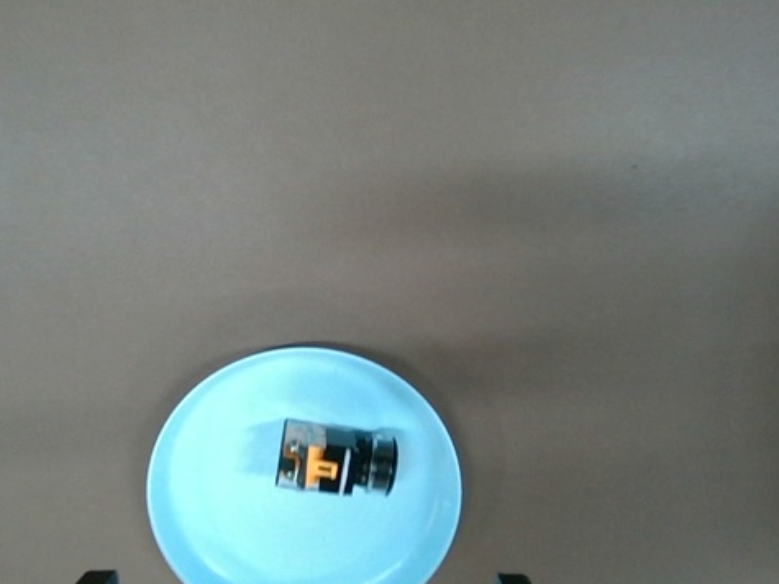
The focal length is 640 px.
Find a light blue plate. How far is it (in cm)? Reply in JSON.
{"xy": [287, 561], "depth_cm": 40.2}
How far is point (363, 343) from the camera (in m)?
0.369
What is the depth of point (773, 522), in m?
0.406
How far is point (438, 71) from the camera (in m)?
0.331
